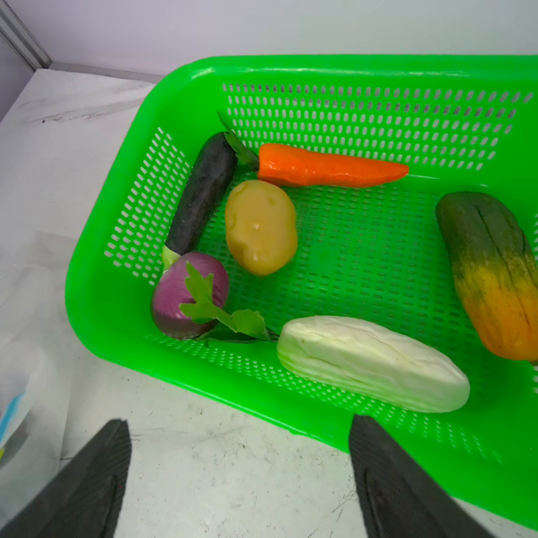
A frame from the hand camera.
Q: Give me the fingertip distance to the green basket at 392,70. (Unit: m)
A: 0.265 m.
